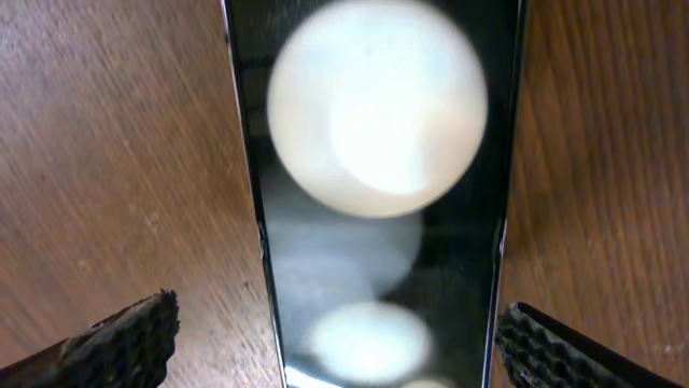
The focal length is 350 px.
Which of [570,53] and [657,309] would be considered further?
[657,309]

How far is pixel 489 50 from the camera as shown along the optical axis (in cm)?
8.5

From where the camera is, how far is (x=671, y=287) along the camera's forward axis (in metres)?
0.108

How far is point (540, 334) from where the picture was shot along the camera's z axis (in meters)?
0.081

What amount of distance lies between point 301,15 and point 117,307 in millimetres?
122

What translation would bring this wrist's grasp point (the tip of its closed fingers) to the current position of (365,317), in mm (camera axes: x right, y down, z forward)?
(8, 6, 17)

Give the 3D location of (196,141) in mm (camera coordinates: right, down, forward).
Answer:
(-45, -16, 106)

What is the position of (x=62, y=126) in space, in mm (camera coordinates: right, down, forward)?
(-88, -21, 108)

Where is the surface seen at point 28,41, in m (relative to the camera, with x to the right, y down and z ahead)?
(-0.092, -0.045, 0.101)

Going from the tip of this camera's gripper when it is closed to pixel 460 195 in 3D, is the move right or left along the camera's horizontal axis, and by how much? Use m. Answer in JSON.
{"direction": "right", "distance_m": 0.033}

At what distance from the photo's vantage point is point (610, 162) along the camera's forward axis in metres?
0.097

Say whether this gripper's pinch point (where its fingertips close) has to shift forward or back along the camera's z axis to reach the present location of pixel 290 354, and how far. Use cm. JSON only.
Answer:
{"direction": "forward", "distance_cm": 2.6}

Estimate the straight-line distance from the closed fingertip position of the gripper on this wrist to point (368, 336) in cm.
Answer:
2.4

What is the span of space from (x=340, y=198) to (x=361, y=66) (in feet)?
0.117

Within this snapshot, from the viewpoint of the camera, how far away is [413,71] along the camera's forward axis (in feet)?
0.284

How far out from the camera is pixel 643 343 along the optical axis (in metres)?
0.116

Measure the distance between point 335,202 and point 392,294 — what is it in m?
0.035

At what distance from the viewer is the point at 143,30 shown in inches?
3.83

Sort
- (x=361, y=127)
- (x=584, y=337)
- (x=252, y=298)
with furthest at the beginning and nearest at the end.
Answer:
(x=252, y=298) → (x=361, y=127) → (x=584, y=337)

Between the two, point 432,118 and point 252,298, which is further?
point 252,298

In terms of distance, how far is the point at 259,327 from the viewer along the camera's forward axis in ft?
0.415

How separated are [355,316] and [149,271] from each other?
75 mm

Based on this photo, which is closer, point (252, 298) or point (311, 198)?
point (311, 198)

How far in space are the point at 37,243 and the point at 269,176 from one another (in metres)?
0.093

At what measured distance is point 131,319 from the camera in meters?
0.077

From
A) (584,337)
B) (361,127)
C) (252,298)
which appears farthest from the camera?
(252,298)

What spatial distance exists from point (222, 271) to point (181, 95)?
5.9 centimetres
